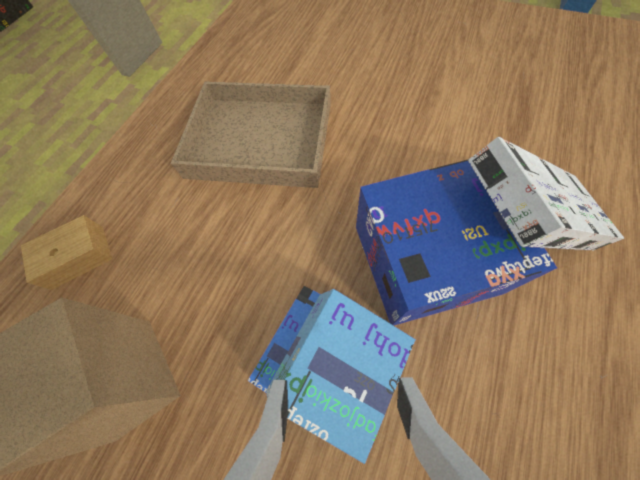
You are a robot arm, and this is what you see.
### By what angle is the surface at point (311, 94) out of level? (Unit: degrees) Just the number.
90

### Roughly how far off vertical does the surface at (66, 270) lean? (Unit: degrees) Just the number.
0

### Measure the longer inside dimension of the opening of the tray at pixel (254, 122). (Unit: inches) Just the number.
6

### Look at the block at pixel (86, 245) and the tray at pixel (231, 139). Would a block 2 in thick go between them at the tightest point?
Yes

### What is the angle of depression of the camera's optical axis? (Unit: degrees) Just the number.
65

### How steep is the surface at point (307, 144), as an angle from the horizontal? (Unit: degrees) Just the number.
0

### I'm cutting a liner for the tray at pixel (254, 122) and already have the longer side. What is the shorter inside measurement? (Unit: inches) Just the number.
5

